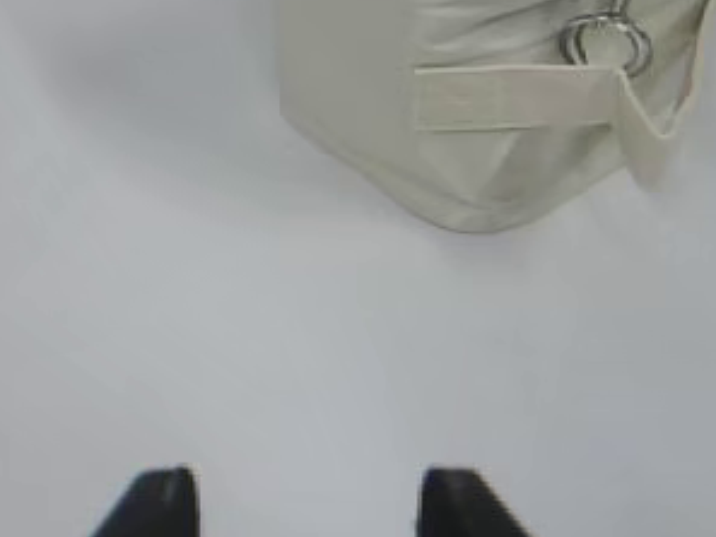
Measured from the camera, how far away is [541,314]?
460 mm

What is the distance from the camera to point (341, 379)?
43.4 centimetres

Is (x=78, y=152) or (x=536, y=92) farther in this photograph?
(x=78, y=152)

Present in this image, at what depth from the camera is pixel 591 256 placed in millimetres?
480

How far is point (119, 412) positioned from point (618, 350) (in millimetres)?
185

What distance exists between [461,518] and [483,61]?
12.81 inches

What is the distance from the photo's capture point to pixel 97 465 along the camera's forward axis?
1.324 feet

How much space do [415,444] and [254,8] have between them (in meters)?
0.263

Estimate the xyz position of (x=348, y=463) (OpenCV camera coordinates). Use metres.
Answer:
(-0.004, 0.067, 0.410)

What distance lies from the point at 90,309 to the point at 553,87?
191 mm

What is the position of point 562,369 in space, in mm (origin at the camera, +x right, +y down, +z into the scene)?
(75, 37, 442)

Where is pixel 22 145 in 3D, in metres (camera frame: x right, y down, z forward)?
(-0.147, -0.054, 0.510)

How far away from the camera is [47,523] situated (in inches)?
15.27

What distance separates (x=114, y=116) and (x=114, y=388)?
151 mm

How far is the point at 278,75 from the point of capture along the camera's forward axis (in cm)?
54.3

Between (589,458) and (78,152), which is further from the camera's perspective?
(78,152)

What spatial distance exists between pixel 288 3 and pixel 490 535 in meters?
0.391

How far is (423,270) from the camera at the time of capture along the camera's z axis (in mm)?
472

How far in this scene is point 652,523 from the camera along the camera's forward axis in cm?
40.1

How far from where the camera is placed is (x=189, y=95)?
1.761 ft
